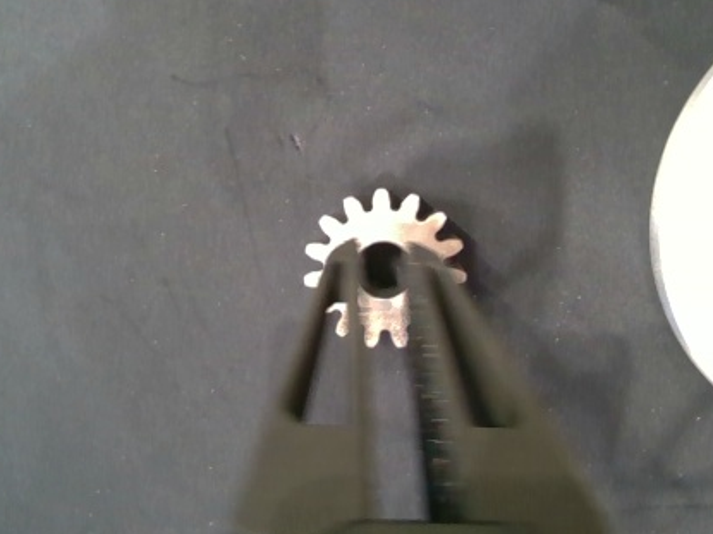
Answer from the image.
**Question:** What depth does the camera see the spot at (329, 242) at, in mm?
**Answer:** Around 153 millimeters.

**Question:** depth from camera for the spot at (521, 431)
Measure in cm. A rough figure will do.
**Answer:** Around 8 centimeters.

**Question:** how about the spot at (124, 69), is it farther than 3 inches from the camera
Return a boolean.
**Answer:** True

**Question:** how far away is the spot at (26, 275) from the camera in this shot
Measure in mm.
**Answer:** Around 179 millimeters.

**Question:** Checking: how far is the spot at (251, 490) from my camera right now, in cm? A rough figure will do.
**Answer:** Around 7 centimeters.

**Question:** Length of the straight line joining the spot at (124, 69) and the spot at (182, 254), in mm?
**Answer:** Around 59 millimeters.

